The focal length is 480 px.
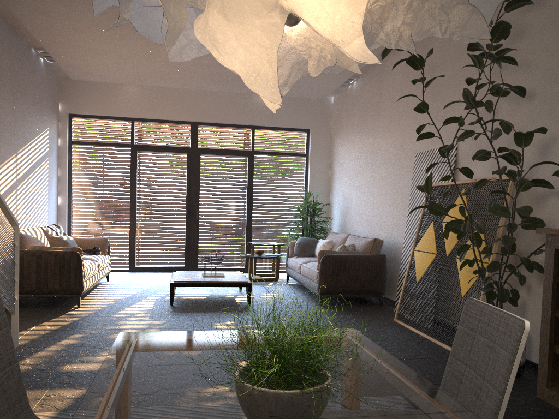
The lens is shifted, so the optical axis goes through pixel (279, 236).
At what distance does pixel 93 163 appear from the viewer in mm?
9055

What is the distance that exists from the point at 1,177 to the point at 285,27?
6.02 meters

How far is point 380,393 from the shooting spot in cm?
137

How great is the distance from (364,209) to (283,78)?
6.65 m

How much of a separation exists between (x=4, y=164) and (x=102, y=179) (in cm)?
290

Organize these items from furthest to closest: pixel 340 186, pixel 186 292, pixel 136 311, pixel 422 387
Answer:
pixel 340 186 → pixel 186 292 → pixel 136 311 → pixel 422 387

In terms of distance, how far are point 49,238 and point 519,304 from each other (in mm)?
5855

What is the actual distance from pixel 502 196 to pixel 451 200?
0.71 meters

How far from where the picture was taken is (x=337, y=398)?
132cm

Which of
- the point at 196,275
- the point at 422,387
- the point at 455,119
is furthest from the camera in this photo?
the point at 196,275

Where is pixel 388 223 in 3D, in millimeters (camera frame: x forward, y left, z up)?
(6875, -1557, 180)

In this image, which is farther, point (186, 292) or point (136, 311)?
point (186, 292)

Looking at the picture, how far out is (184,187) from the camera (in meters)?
9.39

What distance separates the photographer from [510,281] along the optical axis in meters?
4.27

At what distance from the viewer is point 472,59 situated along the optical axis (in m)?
3.58

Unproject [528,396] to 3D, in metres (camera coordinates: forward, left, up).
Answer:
(3.33, -1.72, -1.11)

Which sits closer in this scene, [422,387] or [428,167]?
[422,387]

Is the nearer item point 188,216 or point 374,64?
point 374,64

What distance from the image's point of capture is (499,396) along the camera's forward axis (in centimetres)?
145

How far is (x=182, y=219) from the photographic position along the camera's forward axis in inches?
371

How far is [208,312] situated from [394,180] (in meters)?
3.12

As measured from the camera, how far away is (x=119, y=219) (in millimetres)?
9201

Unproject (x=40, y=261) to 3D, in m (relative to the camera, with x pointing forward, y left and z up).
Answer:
(5.66, 2.80, -0.29)
